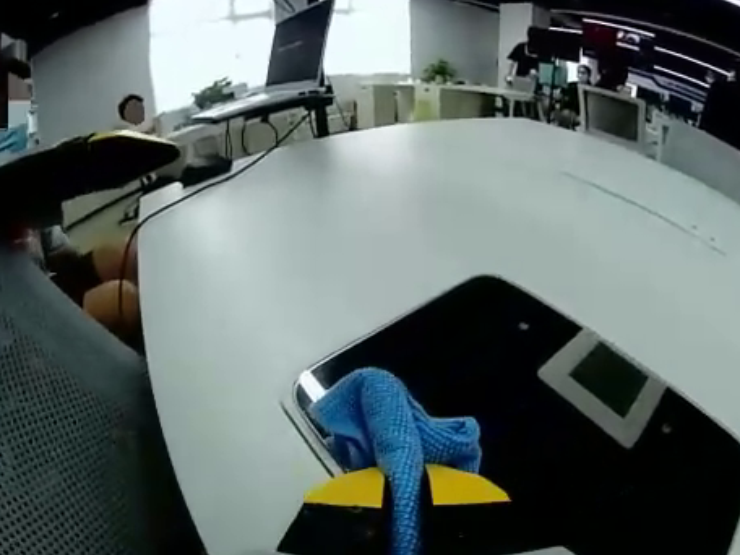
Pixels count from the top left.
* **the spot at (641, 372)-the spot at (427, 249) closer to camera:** the spot at (641, 372)
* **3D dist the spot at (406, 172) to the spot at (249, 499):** 16 in
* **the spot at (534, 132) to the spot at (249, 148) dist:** 97 in
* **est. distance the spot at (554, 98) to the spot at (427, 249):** 168 in
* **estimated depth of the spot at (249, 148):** 104 in
